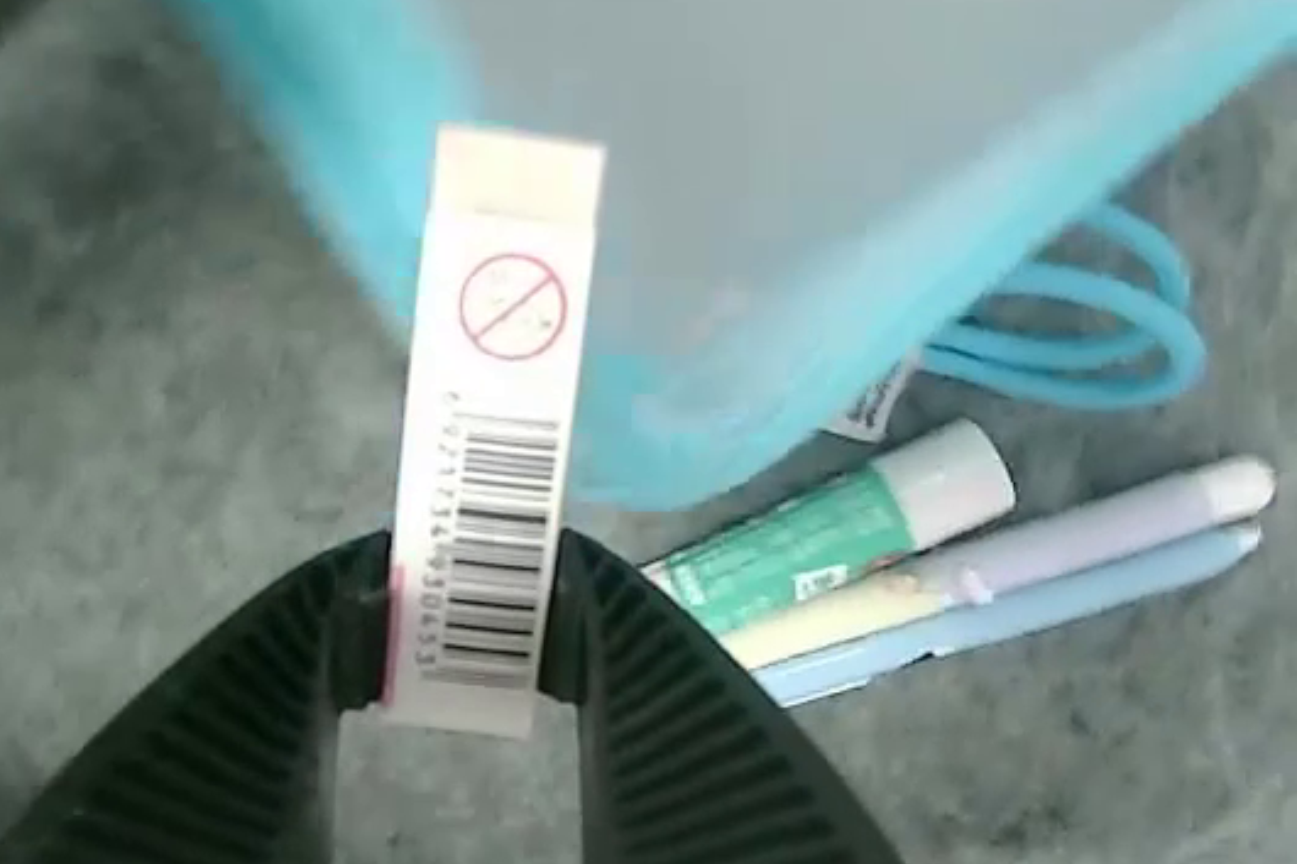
Out of the green glue stick and the white eraser, closest to the camera is the white eraser.
The real-world width of the white eraser is close to two centimetres.
From one end to the other, the white eraser is roughly six centimetres.
